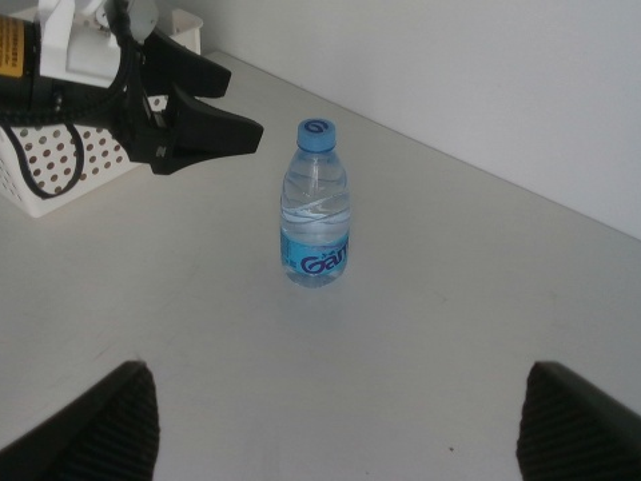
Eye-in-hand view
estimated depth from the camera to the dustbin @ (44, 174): 0.616 m
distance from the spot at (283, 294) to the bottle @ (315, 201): 0.118 m
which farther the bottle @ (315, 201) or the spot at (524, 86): The spot at (524, 86)
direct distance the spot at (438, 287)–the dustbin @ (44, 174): 0.415 m
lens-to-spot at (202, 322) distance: 0.557 m
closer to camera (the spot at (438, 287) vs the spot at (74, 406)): The spot at (74, 406)
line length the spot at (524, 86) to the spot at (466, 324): 0.264 m
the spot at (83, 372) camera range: 0.514 m
